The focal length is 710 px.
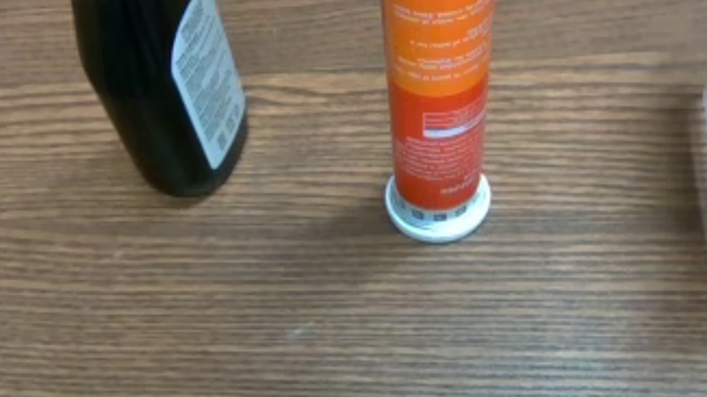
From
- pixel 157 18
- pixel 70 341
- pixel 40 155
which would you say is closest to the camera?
pixel 157 18

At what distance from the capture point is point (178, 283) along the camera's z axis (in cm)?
22.9

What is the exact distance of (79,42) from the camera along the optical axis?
8.09 inches

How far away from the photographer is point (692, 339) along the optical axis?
0.654 feet

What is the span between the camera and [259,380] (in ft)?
0.67

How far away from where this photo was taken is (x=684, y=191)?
23.1 centimetres

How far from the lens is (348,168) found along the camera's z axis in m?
0.25

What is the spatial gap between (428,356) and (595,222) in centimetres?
7.2

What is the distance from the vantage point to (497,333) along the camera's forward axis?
207 millimetres

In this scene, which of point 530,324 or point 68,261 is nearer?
point 530,324

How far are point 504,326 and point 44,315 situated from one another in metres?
0.15

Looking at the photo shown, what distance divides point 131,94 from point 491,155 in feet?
0.40

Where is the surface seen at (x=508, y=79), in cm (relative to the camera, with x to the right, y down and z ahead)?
(5.8, -4.4, 27.1)

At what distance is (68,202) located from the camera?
0.26 metres

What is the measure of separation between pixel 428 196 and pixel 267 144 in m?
0.07

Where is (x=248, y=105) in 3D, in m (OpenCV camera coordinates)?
(-0.041, -0.035, 0.277)

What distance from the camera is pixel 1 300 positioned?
0.763ft

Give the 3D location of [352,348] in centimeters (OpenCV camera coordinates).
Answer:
(0.0, 4.5, 20.9)

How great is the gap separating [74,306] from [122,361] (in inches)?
1.12

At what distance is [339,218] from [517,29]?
0.368ft

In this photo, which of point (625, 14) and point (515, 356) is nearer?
point (515, 356)

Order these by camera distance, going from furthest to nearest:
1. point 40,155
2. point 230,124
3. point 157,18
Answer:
point 40,155, point 230,124, point 157,18

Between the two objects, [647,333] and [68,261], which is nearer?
[647,333]
